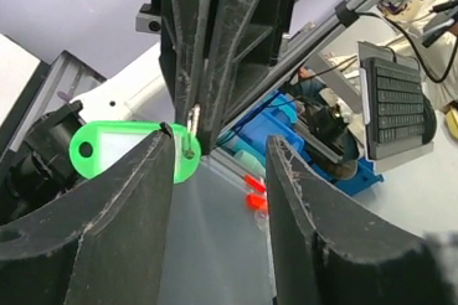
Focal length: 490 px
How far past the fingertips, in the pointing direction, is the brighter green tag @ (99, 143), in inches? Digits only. 0.5
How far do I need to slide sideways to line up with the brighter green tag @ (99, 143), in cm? 4.3 left
